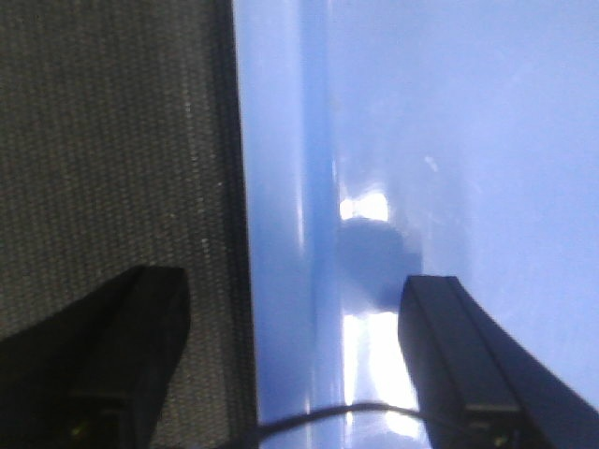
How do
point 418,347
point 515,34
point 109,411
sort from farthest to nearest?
point 515,34
point 418,347
point 109,411

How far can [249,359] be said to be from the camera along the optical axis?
14.5 cm

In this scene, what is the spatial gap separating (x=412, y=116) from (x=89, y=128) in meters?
0.097

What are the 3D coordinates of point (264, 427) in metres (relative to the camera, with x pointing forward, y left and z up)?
(0.130, 0.007, -0.063)

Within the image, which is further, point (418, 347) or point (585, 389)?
point (585, 389)

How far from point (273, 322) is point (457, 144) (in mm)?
74

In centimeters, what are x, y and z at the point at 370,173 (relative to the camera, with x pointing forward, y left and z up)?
(13.9, -2.4, 0.9)

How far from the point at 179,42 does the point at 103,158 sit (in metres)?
0.042

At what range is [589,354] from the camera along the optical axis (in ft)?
0.462

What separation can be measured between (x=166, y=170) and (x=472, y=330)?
0.315 ft

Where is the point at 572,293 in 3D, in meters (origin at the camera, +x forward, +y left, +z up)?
(0.140, -0.085, -0.027)

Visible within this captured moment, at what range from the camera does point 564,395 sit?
0.240 ft

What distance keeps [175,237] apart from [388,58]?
0.273 ft

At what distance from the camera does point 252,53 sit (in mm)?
109

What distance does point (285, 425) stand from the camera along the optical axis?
0.417ft

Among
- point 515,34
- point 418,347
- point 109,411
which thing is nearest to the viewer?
point 109,411

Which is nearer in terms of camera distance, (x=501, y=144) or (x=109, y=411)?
(x=109, y=411)

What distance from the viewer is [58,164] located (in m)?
0.142

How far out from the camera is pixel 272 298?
0.121m

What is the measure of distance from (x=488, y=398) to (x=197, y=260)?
0.094m

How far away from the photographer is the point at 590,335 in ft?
0.461

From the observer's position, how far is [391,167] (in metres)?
0.138

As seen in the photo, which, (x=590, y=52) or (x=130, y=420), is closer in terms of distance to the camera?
(x=130, y=420)
